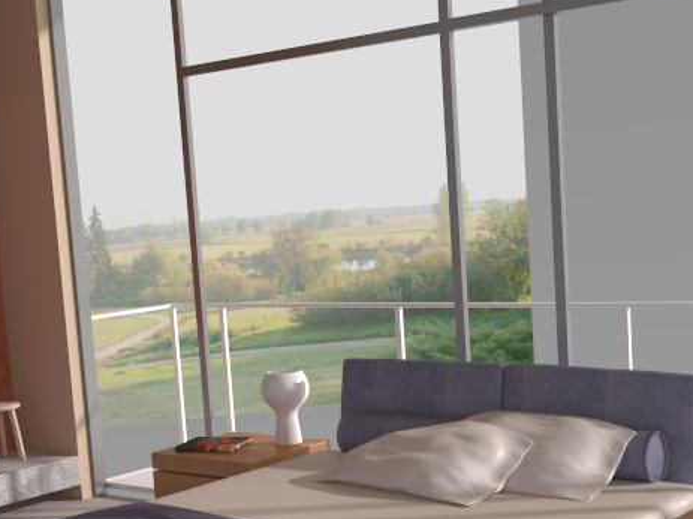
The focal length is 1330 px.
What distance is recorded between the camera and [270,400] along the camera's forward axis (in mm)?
6038

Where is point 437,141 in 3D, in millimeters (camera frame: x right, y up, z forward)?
(1707, 2212, 25614)

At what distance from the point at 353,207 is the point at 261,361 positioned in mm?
3397

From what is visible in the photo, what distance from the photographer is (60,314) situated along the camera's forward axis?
771cm

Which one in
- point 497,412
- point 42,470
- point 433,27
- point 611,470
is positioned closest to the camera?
point 611,470

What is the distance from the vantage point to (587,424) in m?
5.00

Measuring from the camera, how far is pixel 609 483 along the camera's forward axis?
492 centimetres

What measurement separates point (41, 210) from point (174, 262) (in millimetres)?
16991

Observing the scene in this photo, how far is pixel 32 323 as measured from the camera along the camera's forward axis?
25.9 feet

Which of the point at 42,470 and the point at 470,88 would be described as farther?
the point at 470,88

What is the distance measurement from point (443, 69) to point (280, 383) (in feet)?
5.17

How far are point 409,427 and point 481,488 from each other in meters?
0.75

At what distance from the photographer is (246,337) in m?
25.0

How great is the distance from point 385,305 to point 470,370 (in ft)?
5.84

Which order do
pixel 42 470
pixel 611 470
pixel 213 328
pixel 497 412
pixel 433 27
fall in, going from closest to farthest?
pixel 611 470 < pixel 497 412 < pixel 433 27 < pixel 42 470 < pixel 213 328

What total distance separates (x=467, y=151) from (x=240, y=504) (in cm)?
2119

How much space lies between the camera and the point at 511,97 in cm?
2589

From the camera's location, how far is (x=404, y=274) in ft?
83.9

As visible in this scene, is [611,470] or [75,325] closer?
[611,470]

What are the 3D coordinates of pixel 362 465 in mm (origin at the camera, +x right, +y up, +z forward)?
(65, -797, 5098)

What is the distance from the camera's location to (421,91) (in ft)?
83.7

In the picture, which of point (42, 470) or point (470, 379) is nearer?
point (470, 379)

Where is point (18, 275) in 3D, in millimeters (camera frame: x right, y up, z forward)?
(-1979, -95, 7928)
